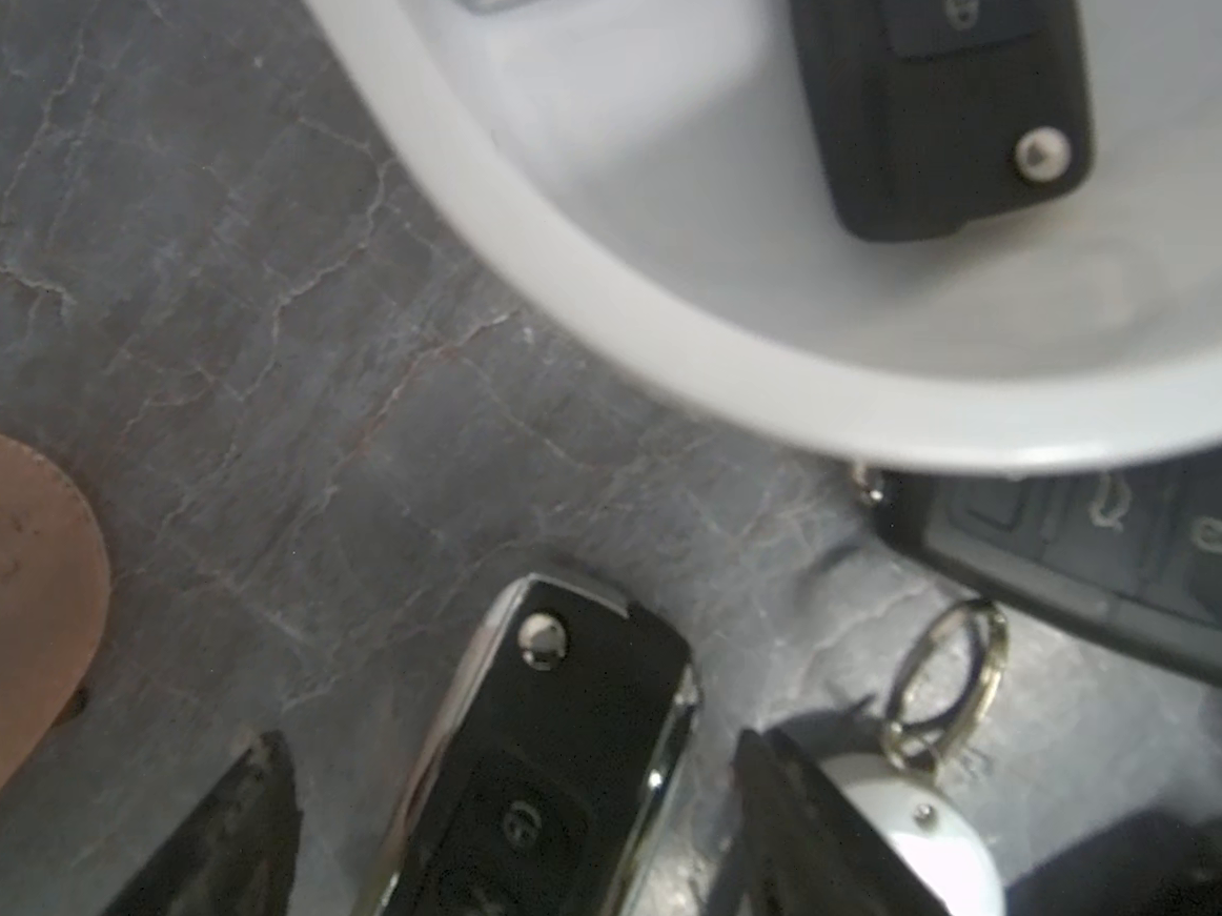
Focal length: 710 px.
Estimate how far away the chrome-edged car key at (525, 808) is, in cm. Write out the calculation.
Physical size ≈ 3.3 cm
Edges: (416, 763), (646, 858)
Size in the image = √((646 − 416)² + (858 − 763)²) = 249 px
Distance = focal length × physical size ÷ size in the image = 710 × 3.3 ÷ 249 = 9.4 cm
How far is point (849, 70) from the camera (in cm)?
9.5
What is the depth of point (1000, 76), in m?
0.09
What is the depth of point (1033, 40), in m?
0.09
